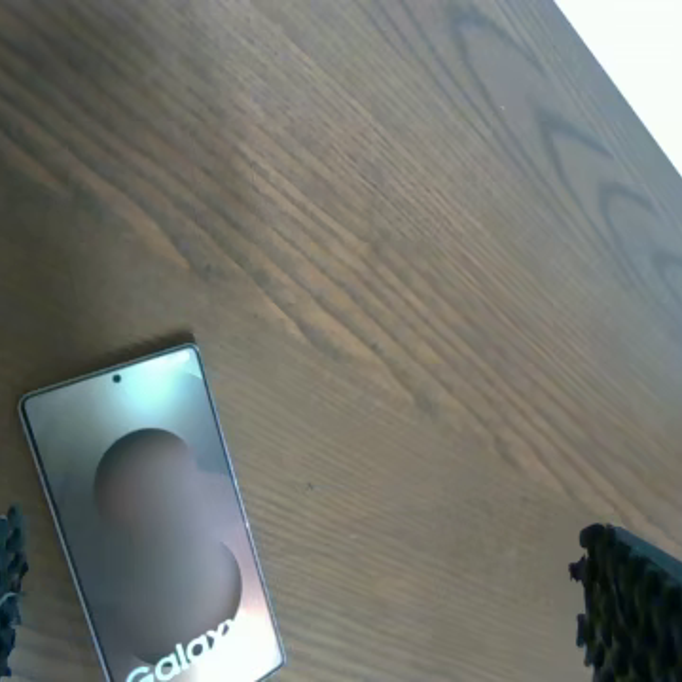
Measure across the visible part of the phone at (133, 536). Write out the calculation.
Real size ≈ 7.8 cm
Endpoints: (67, 556), (242, 506)
Size in pixels = √((242 − 67)² + (556 − 506)²) = 182 px
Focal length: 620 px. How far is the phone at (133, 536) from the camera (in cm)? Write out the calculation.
Depth = focal length × real size ÷ size in pixels = 620 × 7.8 ÷ 182 = 26.6 cm
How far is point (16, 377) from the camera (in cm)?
24.0
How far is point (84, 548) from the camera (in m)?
0.24
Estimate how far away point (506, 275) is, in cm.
43.2
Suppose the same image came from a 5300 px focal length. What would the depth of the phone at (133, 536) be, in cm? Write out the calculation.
Depth = focal length × real size ÷ size in pixels = 5300 × 7.8 ÷ 182 = 227.1 cm
